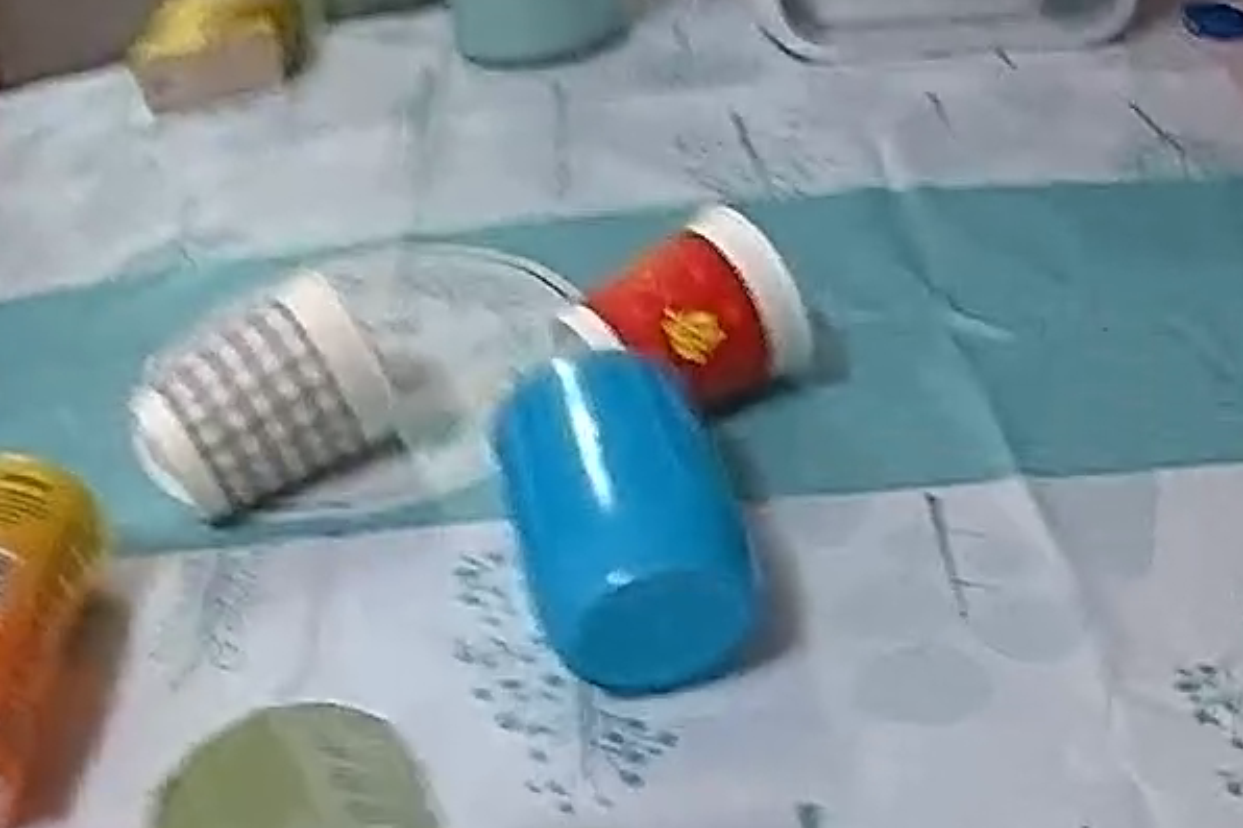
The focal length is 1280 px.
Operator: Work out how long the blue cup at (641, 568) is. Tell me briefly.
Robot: 0.116 metres.
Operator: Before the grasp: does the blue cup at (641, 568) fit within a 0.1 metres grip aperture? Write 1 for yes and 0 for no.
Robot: 1
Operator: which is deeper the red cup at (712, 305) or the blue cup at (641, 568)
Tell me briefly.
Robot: The red cup, by depth.
